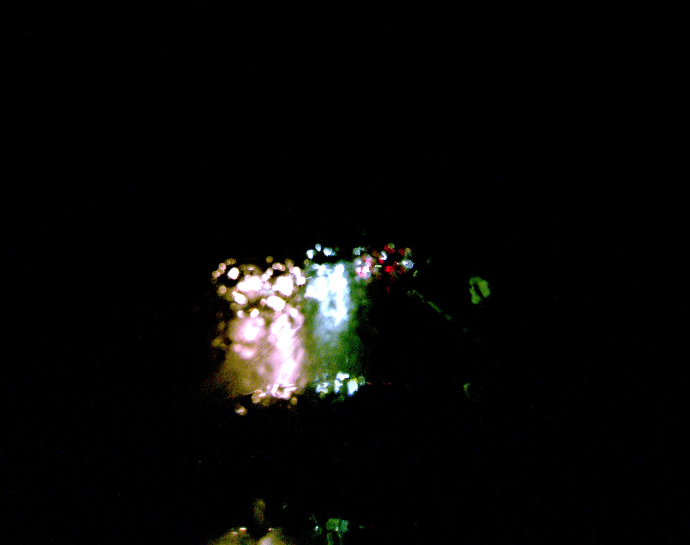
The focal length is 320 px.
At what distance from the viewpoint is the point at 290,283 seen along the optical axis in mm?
11750

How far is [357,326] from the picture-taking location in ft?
24.0

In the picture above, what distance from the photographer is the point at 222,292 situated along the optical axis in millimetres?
15643

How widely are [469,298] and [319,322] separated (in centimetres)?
383

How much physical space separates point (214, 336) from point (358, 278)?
721 inches

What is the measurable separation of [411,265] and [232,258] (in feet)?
63.9

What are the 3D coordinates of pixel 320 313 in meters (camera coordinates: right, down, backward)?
(-0.66, 1.11, -9.11)

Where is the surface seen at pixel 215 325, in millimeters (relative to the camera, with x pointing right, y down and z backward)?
(-2926, 1175, -7700)

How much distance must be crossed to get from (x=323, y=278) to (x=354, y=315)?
65.5ft

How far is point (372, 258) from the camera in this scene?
24484mm

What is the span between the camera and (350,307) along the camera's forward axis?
10.1 metres

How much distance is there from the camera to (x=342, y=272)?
28.6 metres

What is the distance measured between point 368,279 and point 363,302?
531 inches

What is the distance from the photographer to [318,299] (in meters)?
11.7

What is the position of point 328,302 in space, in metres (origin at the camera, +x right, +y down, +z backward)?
(-0.54, 0.99, -10.96)

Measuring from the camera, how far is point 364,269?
80.5ft

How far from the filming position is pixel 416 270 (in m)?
28.6

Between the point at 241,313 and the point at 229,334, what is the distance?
259cm
